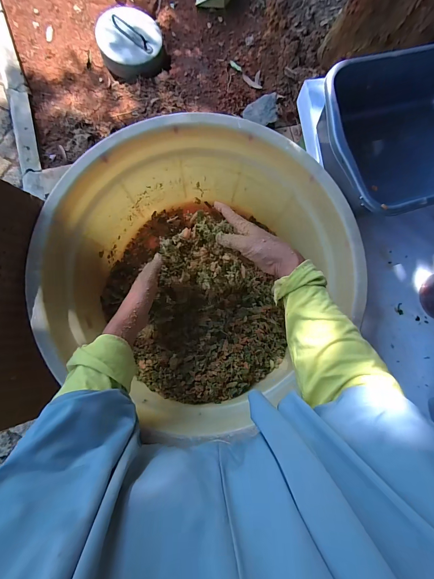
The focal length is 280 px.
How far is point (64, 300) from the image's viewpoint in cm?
48.8

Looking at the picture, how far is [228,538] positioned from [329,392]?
0.594ft

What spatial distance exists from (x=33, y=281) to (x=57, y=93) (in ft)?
4.61

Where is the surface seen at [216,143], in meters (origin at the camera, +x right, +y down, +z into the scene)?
(0.000, -0.271, 0.513)

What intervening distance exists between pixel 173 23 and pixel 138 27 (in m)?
0.23

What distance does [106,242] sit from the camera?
60.1 centimetres

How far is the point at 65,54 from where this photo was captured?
1.41 metres

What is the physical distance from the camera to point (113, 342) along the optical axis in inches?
14.62

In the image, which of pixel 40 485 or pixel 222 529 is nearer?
pixel 222 529

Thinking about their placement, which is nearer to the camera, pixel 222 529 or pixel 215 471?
pixel 222 529

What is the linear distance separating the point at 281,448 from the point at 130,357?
0.23 m

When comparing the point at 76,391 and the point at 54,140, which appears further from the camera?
the point at 54,140

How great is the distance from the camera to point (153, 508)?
24.5 cm

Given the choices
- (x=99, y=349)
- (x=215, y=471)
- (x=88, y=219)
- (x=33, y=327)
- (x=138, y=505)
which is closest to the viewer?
(x=138, y=505)

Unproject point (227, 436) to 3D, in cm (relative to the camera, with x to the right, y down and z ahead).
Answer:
(1.7, 22.6, 43.3)

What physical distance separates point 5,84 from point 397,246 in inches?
70.22

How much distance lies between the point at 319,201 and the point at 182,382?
0.41 metres

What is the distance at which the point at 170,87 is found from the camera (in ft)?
4.71

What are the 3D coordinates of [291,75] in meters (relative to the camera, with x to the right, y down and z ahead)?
(0.366, -1.051, 1.344)

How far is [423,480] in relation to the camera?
210 mm

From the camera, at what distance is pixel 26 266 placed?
0.44 meters

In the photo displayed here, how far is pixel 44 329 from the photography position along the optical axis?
43.9cm

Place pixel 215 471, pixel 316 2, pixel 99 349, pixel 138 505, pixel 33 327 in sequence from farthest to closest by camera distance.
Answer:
1. pixel 316 2
2. pixel 33 327
3. pixel 99 349
4. pixel 215 471
5. pixel 138 505
